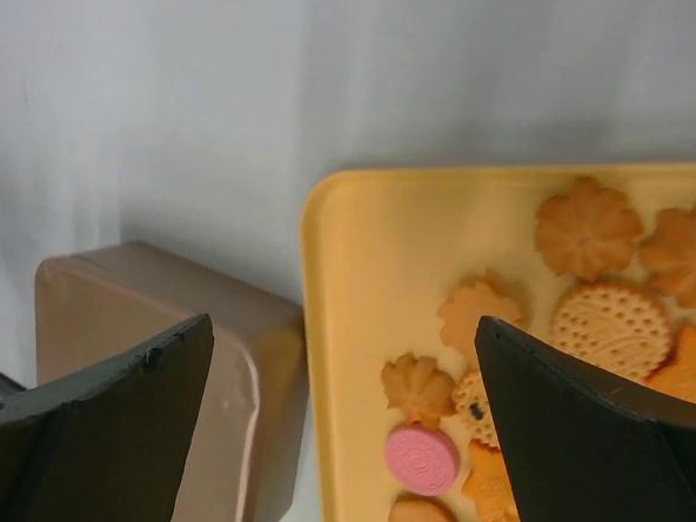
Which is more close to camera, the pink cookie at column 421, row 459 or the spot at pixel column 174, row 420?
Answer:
The spot at pixel column 174, row 420.
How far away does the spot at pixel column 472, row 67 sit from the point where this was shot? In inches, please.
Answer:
8.6 in.
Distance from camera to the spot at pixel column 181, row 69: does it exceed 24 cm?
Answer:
Yes.
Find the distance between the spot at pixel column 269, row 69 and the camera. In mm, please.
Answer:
270 mm.
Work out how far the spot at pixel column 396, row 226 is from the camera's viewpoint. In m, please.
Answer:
0.249 m.
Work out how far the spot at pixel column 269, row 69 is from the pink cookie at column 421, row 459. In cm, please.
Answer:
24.5 cm.
